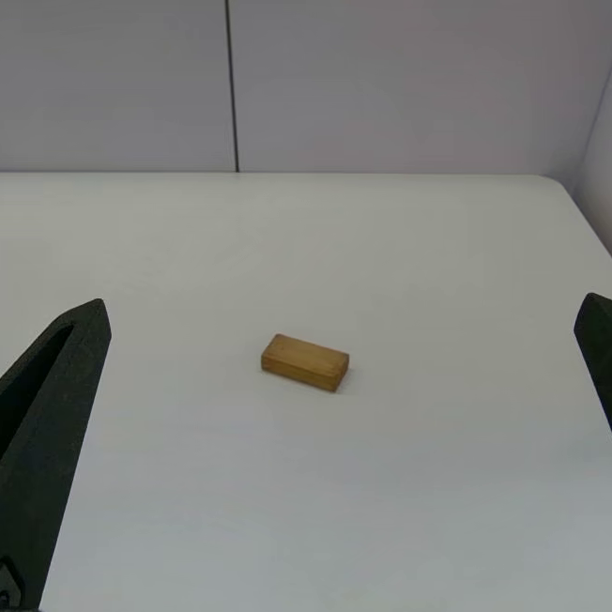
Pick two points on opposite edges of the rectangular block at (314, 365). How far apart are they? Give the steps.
Physical size ≈ 6.3 cm
Endpoints: (263, 350), (345, 375)
Size in the image = √((345 − 263)² + (375 − 350)²) = 86 px
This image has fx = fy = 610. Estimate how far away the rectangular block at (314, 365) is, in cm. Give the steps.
Distance from the camera = focal length × physical size ÷ size in the image = 610 × 6.3 ÷ 86 = 44.7 cm
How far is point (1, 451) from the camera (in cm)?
9.1
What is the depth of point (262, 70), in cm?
62.4
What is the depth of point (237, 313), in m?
0.51
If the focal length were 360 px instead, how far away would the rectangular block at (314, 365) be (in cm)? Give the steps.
Distance from the camera = focal length × physical size ÷ size in the image = 360 × 6.3 ÷ 86 = 26.4 cm
